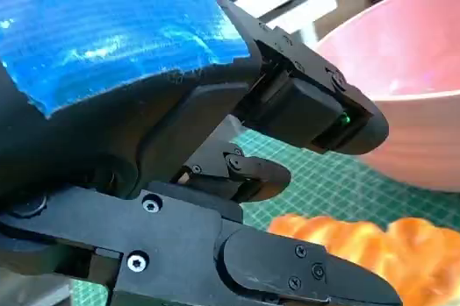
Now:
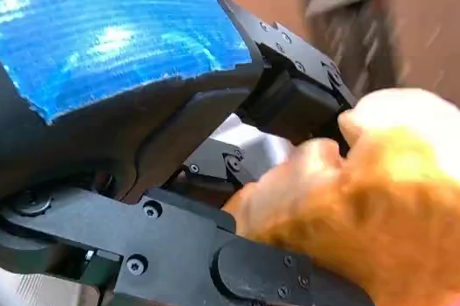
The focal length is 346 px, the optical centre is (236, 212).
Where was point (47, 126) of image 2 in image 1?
on the gripper
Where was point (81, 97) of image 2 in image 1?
moved
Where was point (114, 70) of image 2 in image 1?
moved
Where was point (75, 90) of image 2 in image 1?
moved
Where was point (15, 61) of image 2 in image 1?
moved
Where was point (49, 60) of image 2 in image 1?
moved
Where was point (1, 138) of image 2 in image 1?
on the gripper
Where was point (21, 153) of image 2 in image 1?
on the gripper
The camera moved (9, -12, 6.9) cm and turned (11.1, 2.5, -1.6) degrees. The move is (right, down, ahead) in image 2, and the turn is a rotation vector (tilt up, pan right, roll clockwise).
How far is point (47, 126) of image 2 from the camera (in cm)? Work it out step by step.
In image 1: it moves with the camera, so can't triangulate
Depth by eye: about 5.2 cm
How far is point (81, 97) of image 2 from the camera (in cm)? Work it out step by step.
In image 1: it moved, so can't triangulate
Depth by eye: about 5.3 cm
